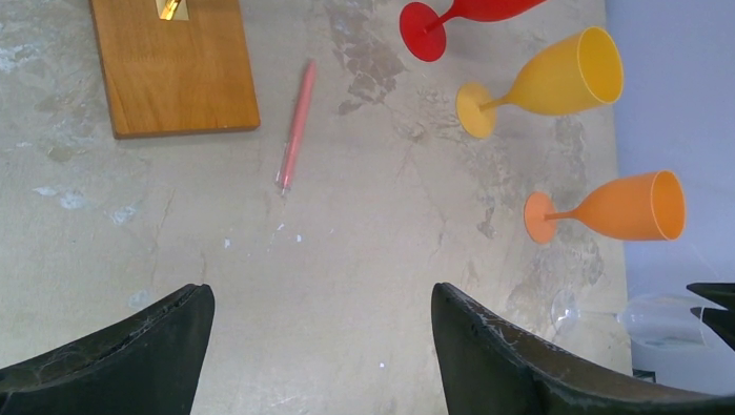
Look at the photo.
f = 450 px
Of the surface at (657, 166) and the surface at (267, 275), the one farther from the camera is the surface at (657, 166).
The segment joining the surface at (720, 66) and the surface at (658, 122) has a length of 11.2 centimetres.
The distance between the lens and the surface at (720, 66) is 73.9 centimetres.
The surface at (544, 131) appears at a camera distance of 69.2 centimetres.
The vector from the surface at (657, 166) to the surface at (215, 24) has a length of 76.2 centimetres.
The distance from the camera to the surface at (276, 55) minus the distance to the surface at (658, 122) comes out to -36.2 centimetres.
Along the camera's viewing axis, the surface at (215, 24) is 38.7 centimetres out.
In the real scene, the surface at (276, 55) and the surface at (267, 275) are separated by 21.5 centimetres, point to point.
